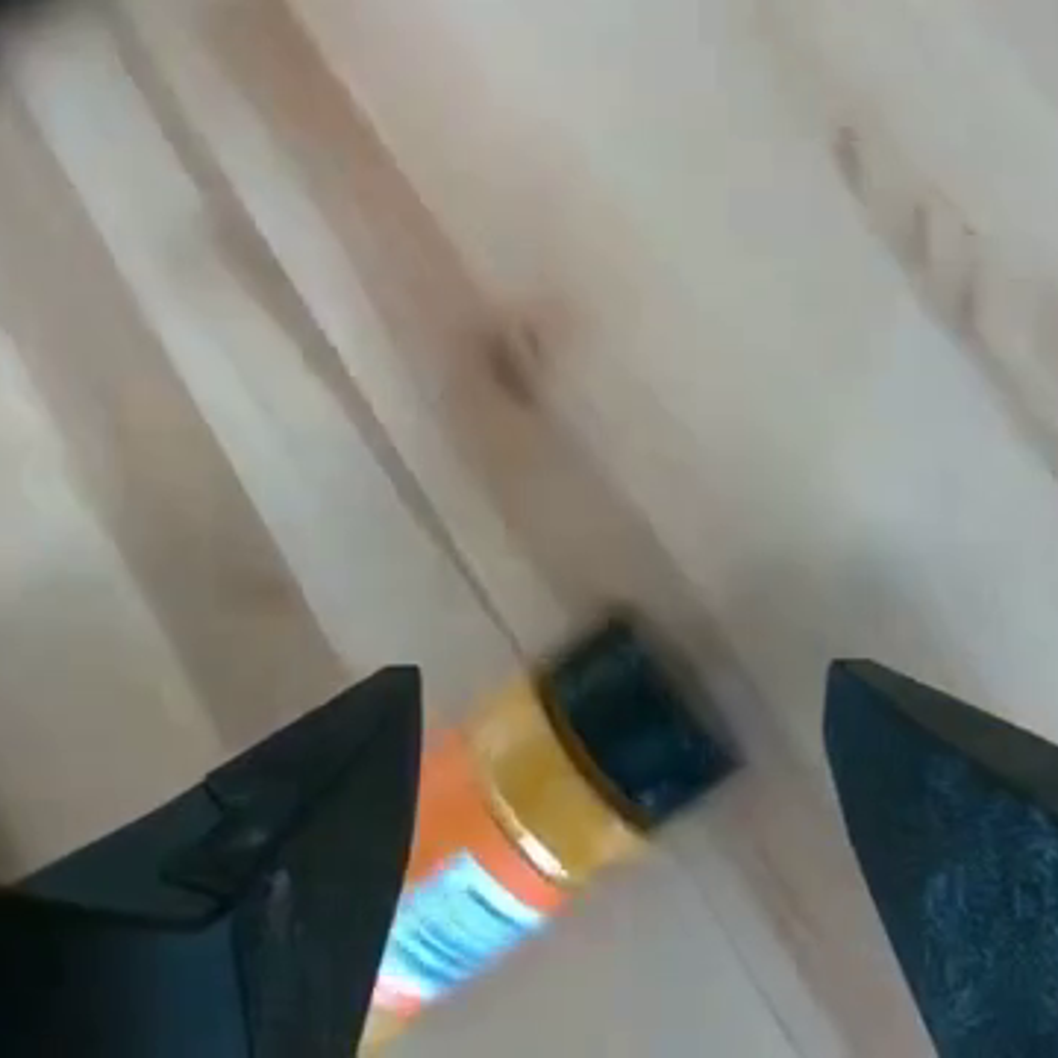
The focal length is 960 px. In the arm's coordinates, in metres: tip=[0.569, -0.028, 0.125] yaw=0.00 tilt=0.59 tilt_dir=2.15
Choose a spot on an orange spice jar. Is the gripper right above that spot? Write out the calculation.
Orange spice jar: pixel (536, 815)
Where the gripper would land: (770, 683)
Offset right in the picture ≈ -0.042 m
Offset up in the picture ≈ -0.026 m
Picture right, in the arm's axes = (cos(yaw), sin(yaw)) = (cos(0.00), sin(0.00)) = (1.000, 0.000)
Picture up, in the arm's axes = (-sin(yaw), cos(yaw)) = (0.000, 1.000)
Move = offset right * picture right + offset up * picture up = -0.042 * (1.000, 0.000) + (-0.026) * (0.000, 1.000) = (-0.042, -0.026) m
Goal = tip + move = (0.569, -0.028) + (-0.042, -0.026) = (0.527, -0.054) m
Length of the move = sqrt((-0.042)^2 + (-0.026)^2) = 0.049 m
Lined up (within 0.02 m)? 0.049 >= 0.02, so no
